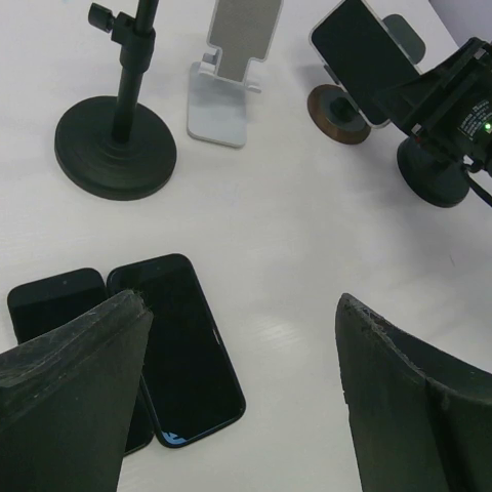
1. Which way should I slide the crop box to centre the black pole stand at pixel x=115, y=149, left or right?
Left
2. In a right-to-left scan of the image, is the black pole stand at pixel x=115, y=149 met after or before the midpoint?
After
